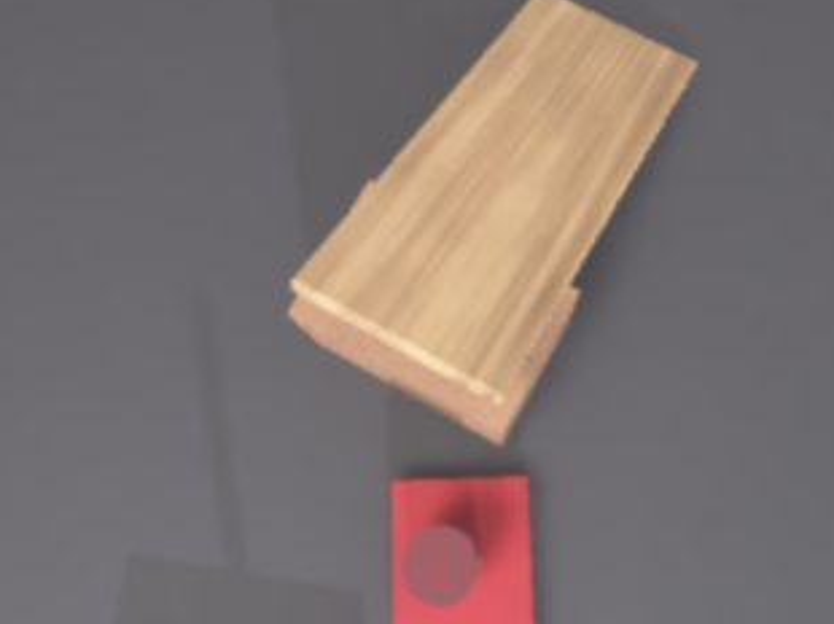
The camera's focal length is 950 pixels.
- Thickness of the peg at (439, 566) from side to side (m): 0.027
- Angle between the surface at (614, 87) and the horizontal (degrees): 25
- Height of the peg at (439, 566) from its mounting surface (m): 0.042
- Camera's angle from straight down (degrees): 13
